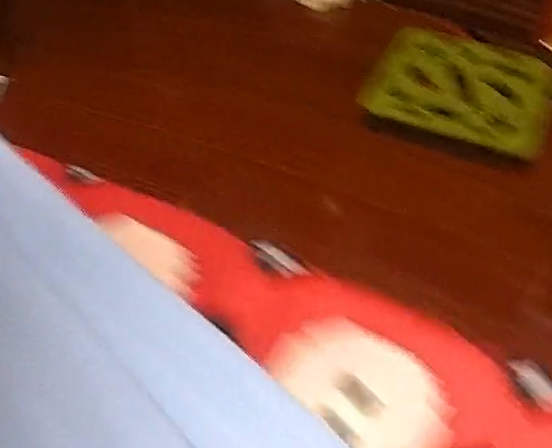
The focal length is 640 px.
**How much distance separates the camera from the spot at pixel (411, 65)? Tell me briefly.**
116.4 centimeters from the camera.

**Estimate how far from the lens the spot at pixel (275, 330) is. Answer in a sentence.**
The camera is 25.7 centimeters from the spot at pixel (275, 330).

**Please report the distance between the lens and the spot at pixel (208, 272). Tell me briefly.**
28.0 centimeters.

**Which of these is closer to the viewer: the spot at pixel (522, 113) or the spot at pixel (216, 9)? Answer in a sentence.**
The spot at pixel (522, 113) is nearer.

**Report the depth value at the spot at pixel (377, 385). Answer in a sentence.**
I'd estimate 23.7 centimeters.

**Next, the distance between the spot at pixel (411, 65) and the spot at pixel (216, 9). Answer in a sentence.**
That's roughly 55.6 centimeters.

**Has the spot at pixel (434, 196) got more than 50 centimeters of space between it and the camera? Return a boolean.**
true

